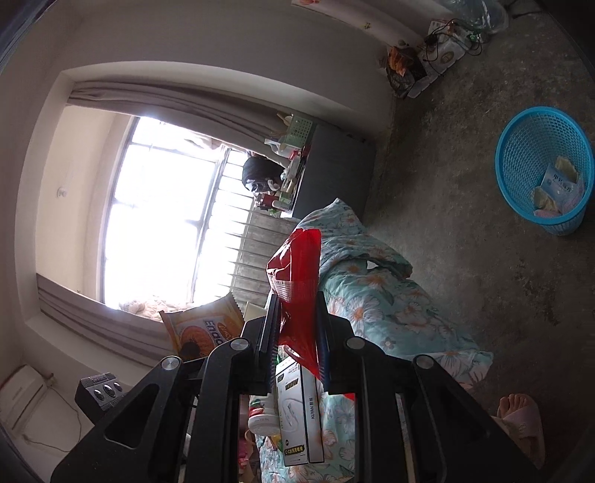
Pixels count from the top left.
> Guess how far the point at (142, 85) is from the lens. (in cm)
102 centimeters
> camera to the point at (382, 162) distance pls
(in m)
1.18 meters
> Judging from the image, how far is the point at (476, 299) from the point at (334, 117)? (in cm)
122 centimeters
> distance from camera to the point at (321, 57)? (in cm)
99 centimeters
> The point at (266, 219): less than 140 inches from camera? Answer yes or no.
Yes
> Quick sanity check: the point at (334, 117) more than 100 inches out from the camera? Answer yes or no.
No
